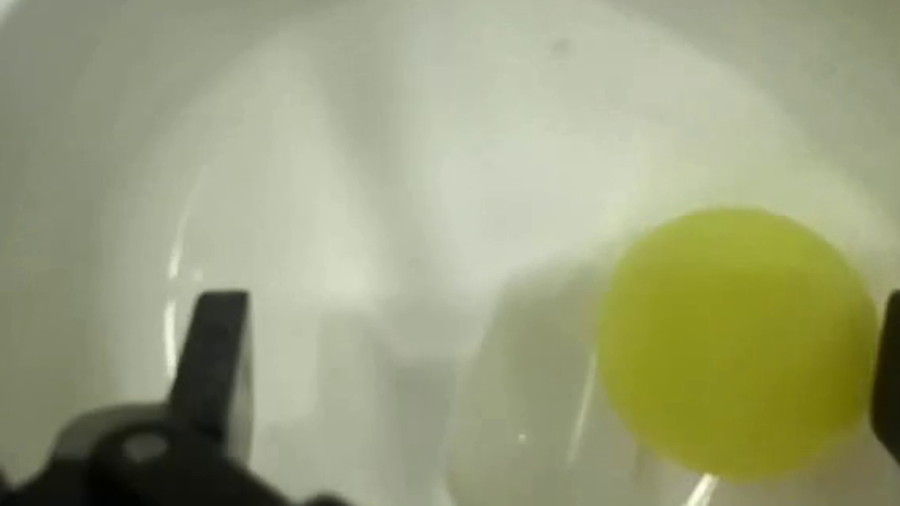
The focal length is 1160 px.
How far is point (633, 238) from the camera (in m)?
0.192
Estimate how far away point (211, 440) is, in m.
0.125
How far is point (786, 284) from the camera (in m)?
0.164
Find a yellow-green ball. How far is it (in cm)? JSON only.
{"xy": [742, 318], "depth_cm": 16.4}
